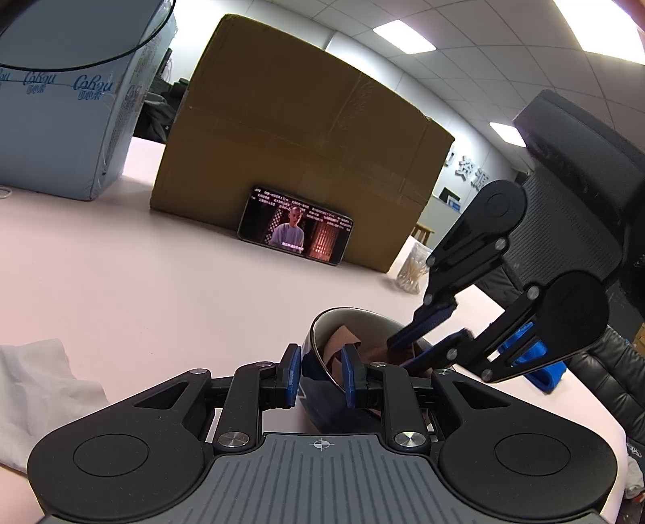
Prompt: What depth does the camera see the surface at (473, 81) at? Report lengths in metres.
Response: 3.14 m

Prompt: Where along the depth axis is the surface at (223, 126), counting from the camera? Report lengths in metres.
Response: 0.36 m

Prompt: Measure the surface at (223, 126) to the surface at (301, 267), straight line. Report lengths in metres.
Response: 0.23 m

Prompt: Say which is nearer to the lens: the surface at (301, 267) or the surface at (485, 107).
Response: The surface at (301, 267)

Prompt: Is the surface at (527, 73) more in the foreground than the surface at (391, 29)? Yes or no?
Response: Yes

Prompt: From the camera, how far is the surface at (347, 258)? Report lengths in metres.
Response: 0.54 m

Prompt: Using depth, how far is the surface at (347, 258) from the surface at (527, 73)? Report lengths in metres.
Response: 3.62 m

